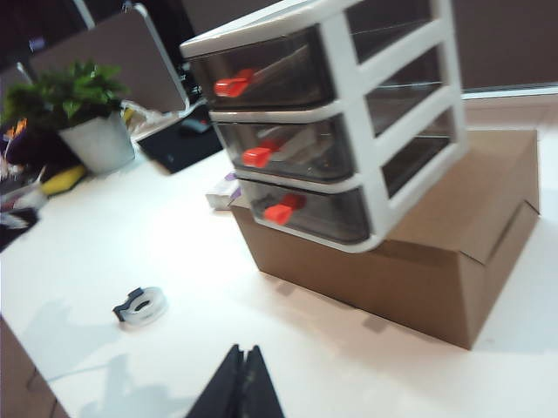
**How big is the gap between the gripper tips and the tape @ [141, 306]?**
41.0 cm

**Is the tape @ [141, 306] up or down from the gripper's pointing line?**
down

